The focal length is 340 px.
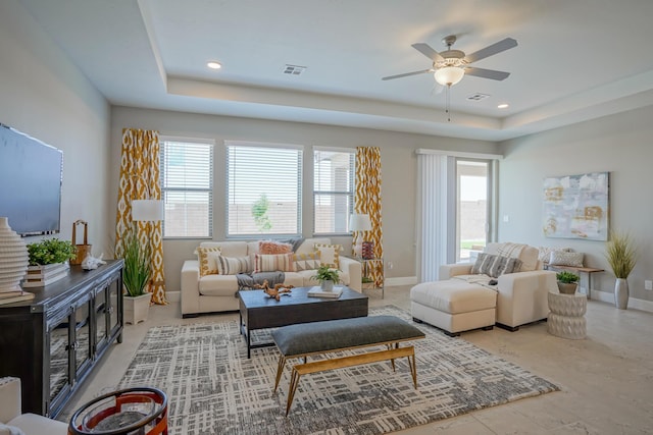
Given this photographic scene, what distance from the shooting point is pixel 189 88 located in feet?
14.5

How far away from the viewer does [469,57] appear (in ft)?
10.0

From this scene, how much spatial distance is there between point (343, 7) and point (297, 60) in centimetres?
112

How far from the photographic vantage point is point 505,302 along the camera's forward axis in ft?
12.5

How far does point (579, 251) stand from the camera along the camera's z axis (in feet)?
18.1

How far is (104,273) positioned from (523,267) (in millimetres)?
4442

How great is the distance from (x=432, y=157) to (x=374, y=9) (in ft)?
13.2

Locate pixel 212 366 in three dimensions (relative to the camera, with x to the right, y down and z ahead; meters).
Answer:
(-0.97, 1.27, 2.90)

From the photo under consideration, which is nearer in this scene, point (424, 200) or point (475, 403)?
point (475, 403)

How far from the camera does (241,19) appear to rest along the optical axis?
10.1 feet

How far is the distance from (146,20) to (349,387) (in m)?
3.37

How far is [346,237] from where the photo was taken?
6.03m

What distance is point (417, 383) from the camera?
8.50ft

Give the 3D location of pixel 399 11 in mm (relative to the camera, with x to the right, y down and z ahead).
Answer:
(621, -1755, 2904)

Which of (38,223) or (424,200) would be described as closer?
(38,223)

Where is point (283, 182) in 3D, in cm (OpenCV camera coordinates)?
(-72, -58, 567)

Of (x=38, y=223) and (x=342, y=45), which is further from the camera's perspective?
(x=342, y=45)

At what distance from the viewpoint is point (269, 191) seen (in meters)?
5.59

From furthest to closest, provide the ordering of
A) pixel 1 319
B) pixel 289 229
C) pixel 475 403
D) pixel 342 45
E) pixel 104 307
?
pixel 289 229
pixel 342 45
pixel 104 307
pixel 475 403
pixel 1 319

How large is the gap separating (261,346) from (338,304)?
0.83 metres

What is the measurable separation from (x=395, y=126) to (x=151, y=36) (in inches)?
157

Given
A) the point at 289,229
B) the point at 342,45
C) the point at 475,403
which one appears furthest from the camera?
the point at 289,229

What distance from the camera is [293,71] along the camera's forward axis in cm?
417
